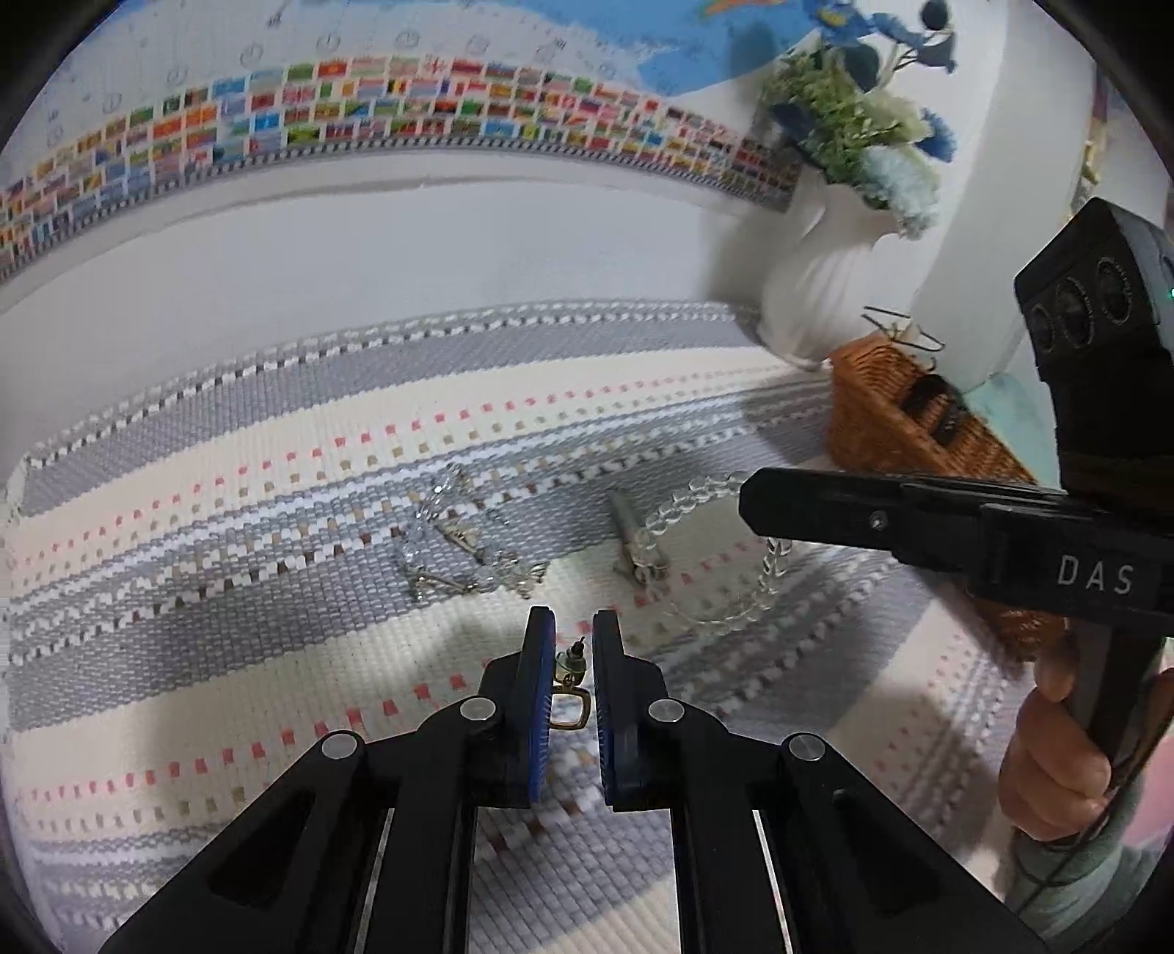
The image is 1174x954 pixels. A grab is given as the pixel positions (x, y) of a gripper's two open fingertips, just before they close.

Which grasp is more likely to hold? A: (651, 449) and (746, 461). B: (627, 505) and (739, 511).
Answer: B

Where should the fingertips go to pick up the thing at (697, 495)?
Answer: [[674, 482], [699, 537]]

